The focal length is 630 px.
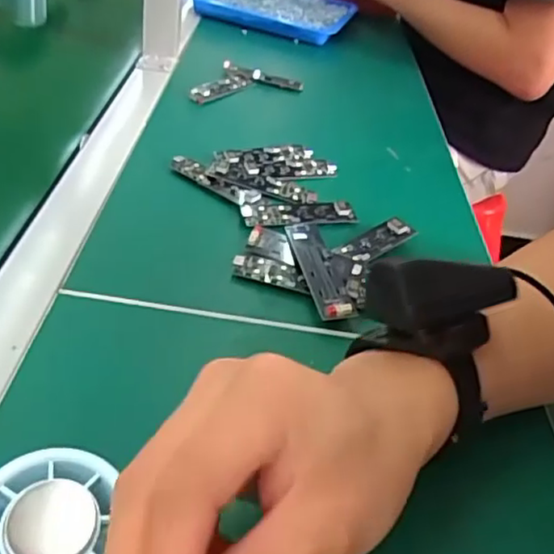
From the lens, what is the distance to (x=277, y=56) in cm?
76.8

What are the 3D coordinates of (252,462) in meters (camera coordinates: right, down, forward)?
(-0.008, 0.056, 0.201)

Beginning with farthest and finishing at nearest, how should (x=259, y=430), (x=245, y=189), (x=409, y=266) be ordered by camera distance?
(x=245, y=189), (x=409, y=266), (x=259, y=430)

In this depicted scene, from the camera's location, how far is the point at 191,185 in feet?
1.651

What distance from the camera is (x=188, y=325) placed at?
388mm

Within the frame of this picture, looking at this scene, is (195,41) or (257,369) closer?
(257,369)

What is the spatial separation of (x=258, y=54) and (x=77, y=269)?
47.5 cm

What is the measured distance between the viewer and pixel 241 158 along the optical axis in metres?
0.527

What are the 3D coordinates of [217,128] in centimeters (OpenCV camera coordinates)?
(-5.8, -14.4, 59.5)

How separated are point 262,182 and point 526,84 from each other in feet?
1.520

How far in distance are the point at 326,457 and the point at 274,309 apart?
0.654 ft

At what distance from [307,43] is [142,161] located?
1.262ft

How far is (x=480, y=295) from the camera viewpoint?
11.28 inches

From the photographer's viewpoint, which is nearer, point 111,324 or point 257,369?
point 257,369

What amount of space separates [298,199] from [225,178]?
62mm

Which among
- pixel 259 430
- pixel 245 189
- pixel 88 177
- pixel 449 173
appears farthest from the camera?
pixel 88 177

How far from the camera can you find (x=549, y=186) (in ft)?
4.982

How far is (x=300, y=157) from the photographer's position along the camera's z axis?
562 mm

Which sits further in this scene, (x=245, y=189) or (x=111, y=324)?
(x=245, y=189)

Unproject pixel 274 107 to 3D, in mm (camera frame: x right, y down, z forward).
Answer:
(-2, -182, 657)

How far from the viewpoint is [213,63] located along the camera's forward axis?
0.736 meters

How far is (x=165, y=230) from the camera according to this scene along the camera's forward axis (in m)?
0.460

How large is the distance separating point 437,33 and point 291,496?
0.836 metres
